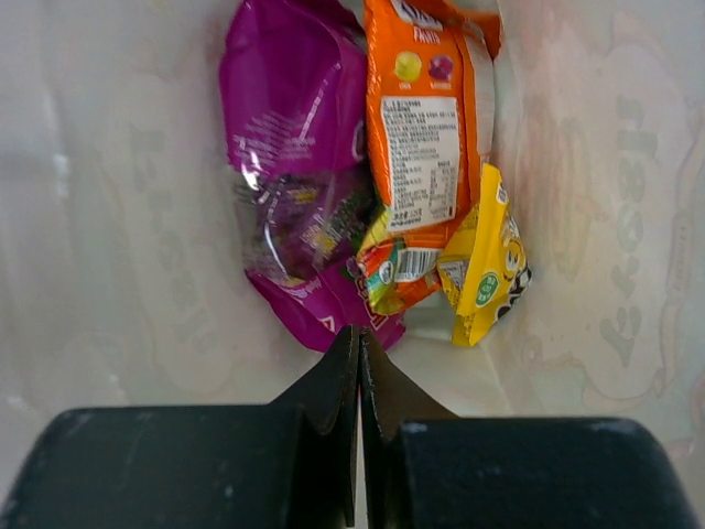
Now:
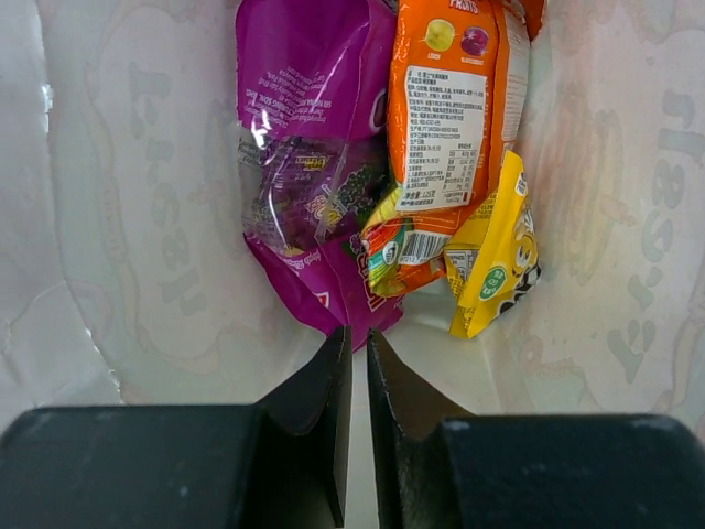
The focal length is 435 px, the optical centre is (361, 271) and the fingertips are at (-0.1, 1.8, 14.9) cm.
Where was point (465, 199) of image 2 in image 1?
[450, 214]
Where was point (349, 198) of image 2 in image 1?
[341, 225]
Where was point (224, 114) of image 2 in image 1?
[215, 160]
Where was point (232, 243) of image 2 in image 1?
[236, 279]
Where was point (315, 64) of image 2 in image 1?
[295, 105]
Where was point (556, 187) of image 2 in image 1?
[534, 193]
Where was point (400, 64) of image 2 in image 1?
[374, 97]
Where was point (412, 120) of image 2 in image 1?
[392, 146]
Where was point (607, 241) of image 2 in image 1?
[587, 238]
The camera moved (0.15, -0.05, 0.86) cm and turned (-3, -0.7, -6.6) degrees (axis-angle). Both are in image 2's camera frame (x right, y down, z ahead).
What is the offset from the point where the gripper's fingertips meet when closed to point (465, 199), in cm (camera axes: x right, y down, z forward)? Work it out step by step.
Same point in image 1: (450, 214)
Lens distortion: small
Without the rotation = (450, 214) rotated by (3, 0.7, 6.6) degrees = (464, 202)
Shift in y = 202 - 199 = 3 px, too small to triangulate
Depth ≈ 20.3 cm
Right of the camera = (x - centre x) × depth / focal length = (465 - 361) × 20.3 / 435 = 4.9 cm
Down from the camera = (y - centre y) × depth / focal length = (199 - 271) × 20.3 / 435 = -3.4 cm
Offset = (right, down, depth) - fingertips = (4.9, -3.4, 20.3) - (-0.1, 1.8, 14.9) = (5.0, -5.2, 5.4) cm
Between the fingers? no
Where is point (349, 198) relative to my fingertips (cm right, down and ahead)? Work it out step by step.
Same point in image 1: (341, 225)
Lens distortion: small
Without the rotation = (341, 225) rotated by (3, 0.7, 6.6) degrees = (353, 200)
Shift in x = 353 - 349 = 4 px, too small to triangulate
Depth ≈ 19.5 cm
Right of the camera = (x - centre x) × depth / focal length = (349 - 361) × 19.5 / 435 = -0.5 cm
Down from the camera = (y - centre y) × depth / focal length = (198 - 271) × 19.5 / 435 = -3.3 cm
Offset = (right, down, depth) - fingertips = (-0.5, -3.3, 19.5) - (-0.1, 1.8, 14.9) = (-0.4, -5.1, 4.6) cm
Between the fingers? no
